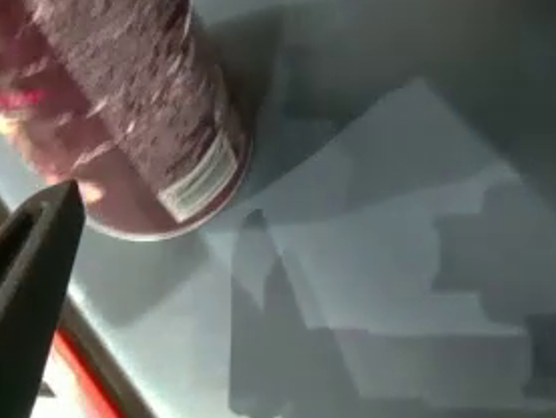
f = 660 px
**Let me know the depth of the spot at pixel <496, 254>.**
22.2 cm

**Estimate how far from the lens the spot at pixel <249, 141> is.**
23.8 cm

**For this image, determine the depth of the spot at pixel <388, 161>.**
23.4 cm

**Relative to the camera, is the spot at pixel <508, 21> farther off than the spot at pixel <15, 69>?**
yes

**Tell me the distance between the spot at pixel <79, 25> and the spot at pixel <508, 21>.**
17.8 cm

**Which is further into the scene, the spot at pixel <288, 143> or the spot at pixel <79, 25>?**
the spot at pixel <288, 143>

